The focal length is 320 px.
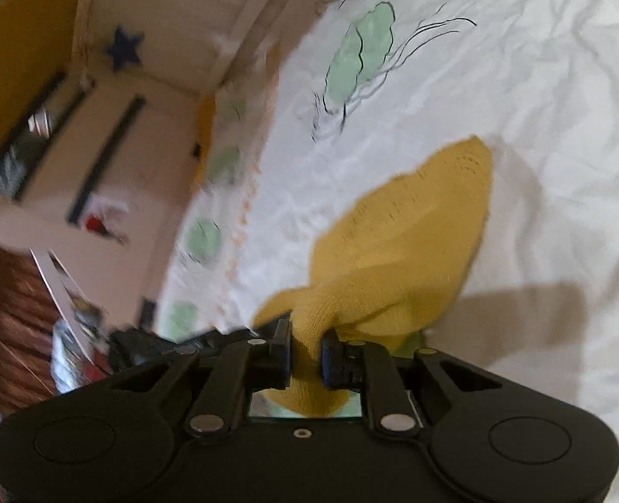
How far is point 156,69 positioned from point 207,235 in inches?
41.57

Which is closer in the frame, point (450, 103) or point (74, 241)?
point (450, 103)

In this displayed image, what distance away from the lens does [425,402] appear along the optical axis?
7.4 cm

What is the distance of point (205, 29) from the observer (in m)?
1.135

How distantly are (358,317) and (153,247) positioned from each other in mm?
1165

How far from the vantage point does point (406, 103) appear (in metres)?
0.333

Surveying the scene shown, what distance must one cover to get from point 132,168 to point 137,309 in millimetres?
598

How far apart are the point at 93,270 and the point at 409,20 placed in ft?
3.832

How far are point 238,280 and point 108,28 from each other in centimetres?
145.3

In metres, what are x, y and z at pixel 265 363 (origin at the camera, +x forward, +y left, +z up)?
(0.095, 0.013, -0.035)

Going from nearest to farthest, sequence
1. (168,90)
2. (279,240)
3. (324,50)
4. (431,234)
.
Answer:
(431,234) → (279,240) → (324,50) → (168,90)

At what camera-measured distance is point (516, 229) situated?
0.170m

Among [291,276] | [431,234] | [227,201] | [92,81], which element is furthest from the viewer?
[92,81]

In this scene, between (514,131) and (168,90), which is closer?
(514,131)

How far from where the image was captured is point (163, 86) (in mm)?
1380

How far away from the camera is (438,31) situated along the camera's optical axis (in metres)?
0.302

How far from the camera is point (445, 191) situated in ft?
0.629

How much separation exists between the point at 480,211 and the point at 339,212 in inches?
8.96

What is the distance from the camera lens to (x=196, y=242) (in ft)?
2.991

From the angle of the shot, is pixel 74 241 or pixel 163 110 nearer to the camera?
pixel 74 241

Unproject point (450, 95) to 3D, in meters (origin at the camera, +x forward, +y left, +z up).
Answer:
(0.267, -0.137, 0.151)

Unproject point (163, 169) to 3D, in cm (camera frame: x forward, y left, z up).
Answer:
(126.2, 62.7, 35.6)

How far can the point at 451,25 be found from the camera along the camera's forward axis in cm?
28.0
